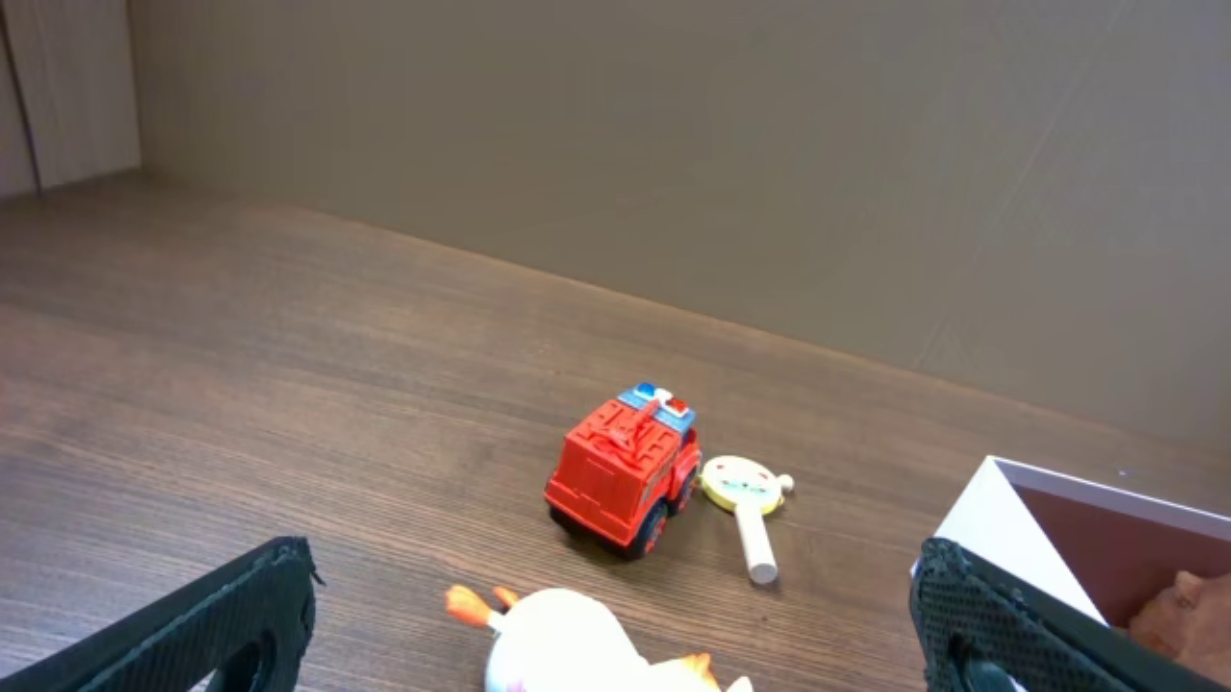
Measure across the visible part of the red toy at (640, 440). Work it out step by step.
True size ≈ 8.3 cm
Opposite edges: (596, 531), (664, 391)
Apparent size = √((664 − 596)² + (531 − 391)²) = 156 px
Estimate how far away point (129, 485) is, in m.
0.296
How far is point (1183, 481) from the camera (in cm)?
55.9
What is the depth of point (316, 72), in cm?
56.9
